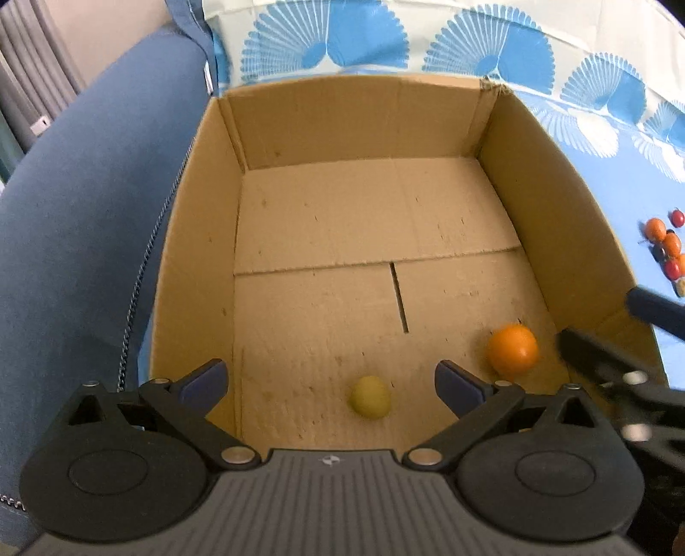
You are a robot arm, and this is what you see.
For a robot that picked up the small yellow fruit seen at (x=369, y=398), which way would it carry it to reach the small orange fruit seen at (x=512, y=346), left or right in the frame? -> right
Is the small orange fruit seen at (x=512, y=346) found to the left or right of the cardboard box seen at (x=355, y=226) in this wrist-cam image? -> right
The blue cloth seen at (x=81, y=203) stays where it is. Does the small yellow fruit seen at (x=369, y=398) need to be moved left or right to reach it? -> left
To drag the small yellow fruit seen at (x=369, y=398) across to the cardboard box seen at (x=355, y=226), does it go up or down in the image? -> up
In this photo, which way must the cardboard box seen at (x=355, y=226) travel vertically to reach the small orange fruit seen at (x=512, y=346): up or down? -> down
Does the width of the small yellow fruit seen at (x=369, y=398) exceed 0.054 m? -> no
